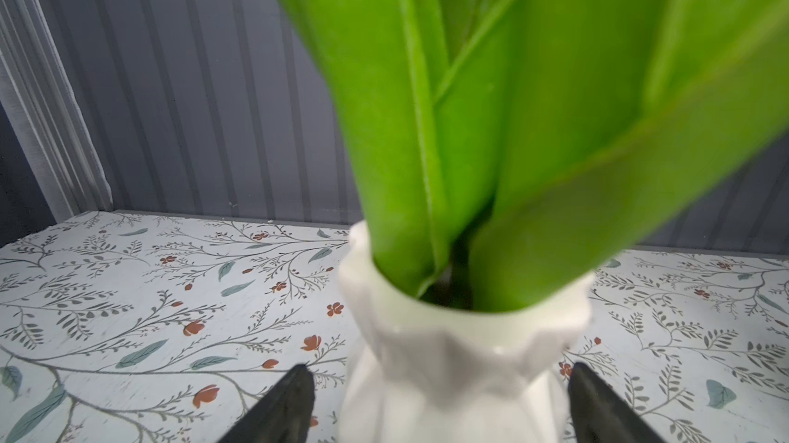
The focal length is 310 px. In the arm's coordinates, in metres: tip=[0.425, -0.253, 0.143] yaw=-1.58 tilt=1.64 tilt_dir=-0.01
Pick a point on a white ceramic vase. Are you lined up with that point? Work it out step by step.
White ceramic vase: at (450, 423)
Where the gripper would land if lowered vertically: below the picture
Error right in the picture ≈ 0.000 m
Error up in the picture ≈ -0.031 m (measured parallel to the ground, though from here the point appears above the landing spot)
Picture right, in the arm's axes = (cos(yaw), sin(yaw)) = (cos(-1.58), sin(-1.58)) = (-0.009, -1.000)
Picture up, in the arm's axes = (-sin(yaw), cos(yaw)) = (1.000, -0.009)
Move = error right · picture right + error up · picture up = 0.000 · (-0.009, -1.000) + (-0.031) · (1.000, -0.009) = (-0.031, 0.000) m
Target = tip + move = (0.425, -0.253) + (-0.031, 0.000) = (0.394, -0.253) m
Distance to move = √((-0.031)² + 0.000²) = 0.031 m
Lined up (within 0.02 m)? 0.031 ≥ 0.02, so no
